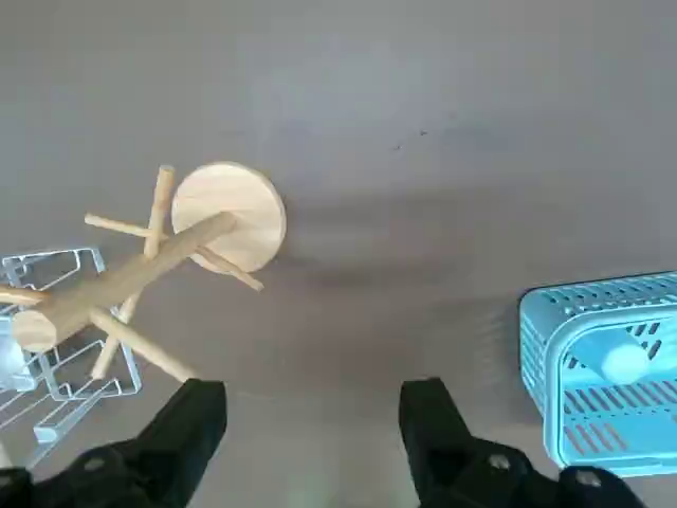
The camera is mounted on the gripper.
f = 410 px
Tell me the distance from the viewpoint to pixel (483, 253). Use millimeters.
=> 546mm.
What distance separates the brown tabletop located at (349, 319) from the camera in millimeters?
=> 579mm.
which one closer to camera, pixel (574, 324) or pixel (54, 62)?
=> Pixel (574, 324).
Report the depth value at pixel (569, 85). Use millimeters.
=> 486mm.
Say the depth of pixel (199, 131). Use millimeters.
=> 514mm.
